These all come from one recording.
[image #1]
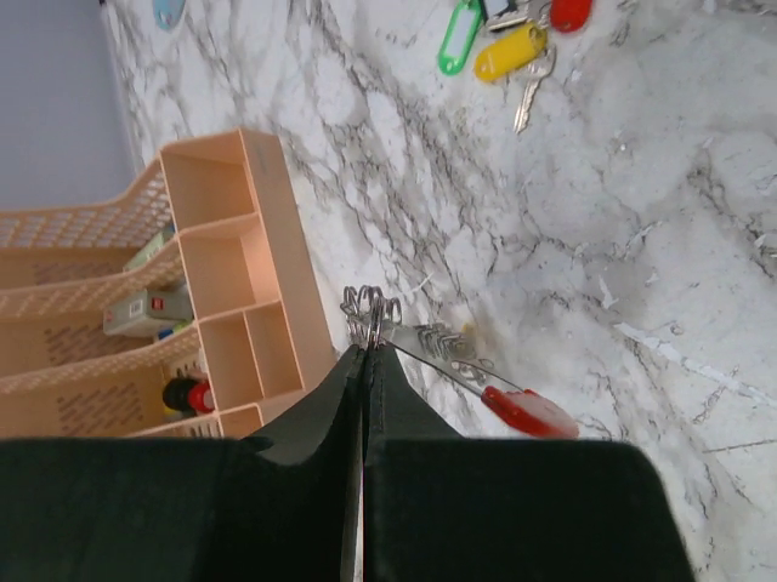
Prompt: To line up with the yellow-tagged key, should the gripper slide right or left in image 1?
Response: right

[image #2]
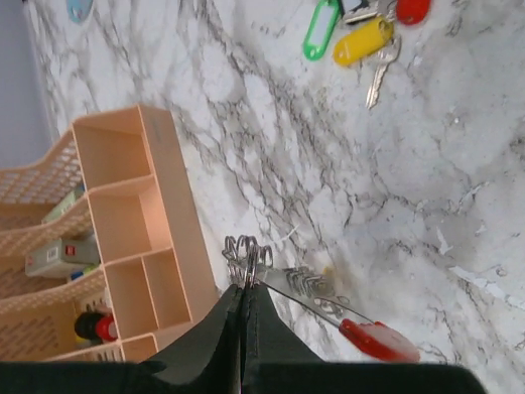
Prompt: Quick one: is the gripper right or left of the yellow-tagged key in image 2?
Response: left

